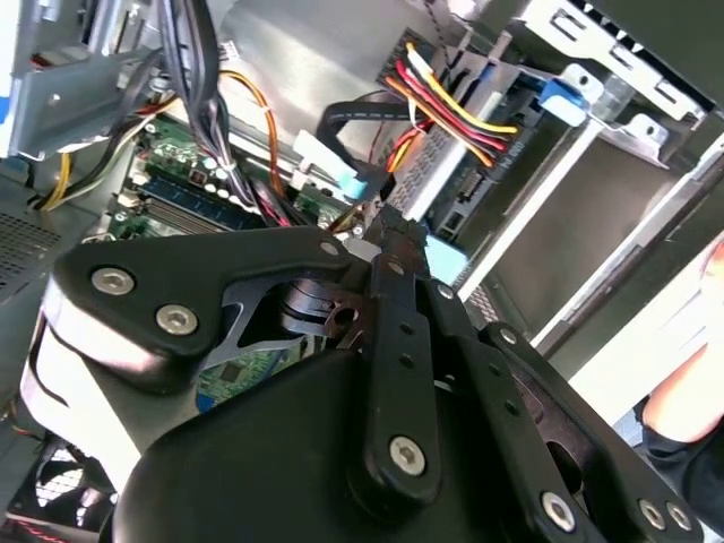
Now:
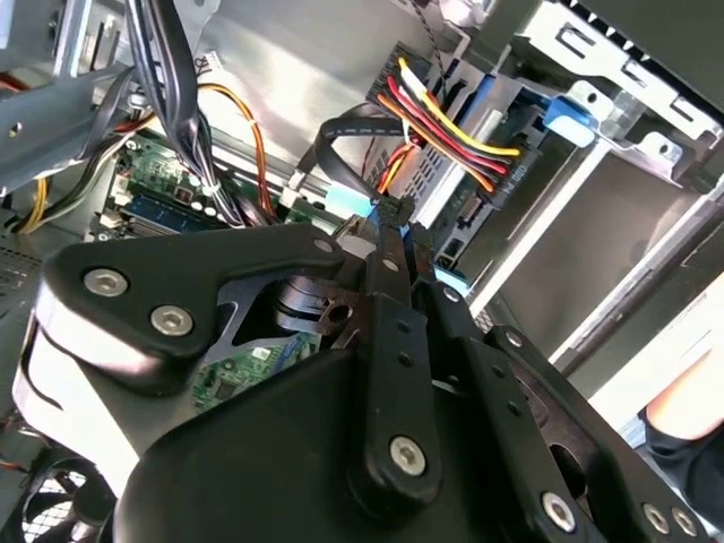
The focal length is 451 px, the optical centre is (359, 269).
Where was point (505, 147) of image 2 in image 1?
[503, 125]
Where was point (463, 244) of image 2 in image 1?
[463, 218]
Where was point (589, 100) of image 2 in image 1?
[581, 82]
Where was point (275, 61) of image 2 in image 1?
[288, 52]
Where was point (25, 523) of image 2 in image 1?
[38, 488]
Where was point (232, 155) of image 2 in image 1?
[244, 141]
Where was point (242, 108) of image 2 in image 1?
[257, 95]
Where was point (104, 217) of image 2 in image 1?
[122, 197]
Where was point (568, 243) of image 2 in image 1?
[564, 228]
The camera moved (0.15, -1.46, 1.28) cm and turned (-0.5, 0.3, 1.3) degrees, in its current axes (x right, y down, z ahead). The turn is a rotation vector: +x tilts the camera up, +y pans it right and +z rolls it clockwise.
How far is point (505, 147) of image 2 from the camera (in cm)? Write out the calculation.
In image 1: (503, 125)
Lens distortion: small
With the camera's turn undone = (503, 125) rotated by (0.5, -0.3, -1.3) degrees = (497, 118)
Disparity in y = 118 - 147 = -29 px
Pixels from centre = 118 - 269 = -151 px
Depth = (focal length * move down - pixels from centre * move ahead) / disparity = (451 * (-1.46) - (-151) * 1.28) / (-29) = (-658.46 - (-193.28)) / (-29) = -465.18 / (-29) = 16.0 cm
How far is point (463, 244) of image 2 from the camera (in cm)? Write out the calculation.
In image 1: (463, 218)
Lens distortion: small
With the camera's turn undone = (463, 218) rotated by (0.5, -0.3, -1.3) degrees = (459, 212)
Disparity in y = 212 - 244 = -32 px
Pixels from centre = 212 - 269 = -57 px
Depth = (focal length * move down - pixels from centre * move ahead) / disparity = (451 * (-1.46) - (-57) * 1.28) / (-32) = (-658.46 - (-72.96)) / (-32) = -585.5 / (-32) = 18.3 cm
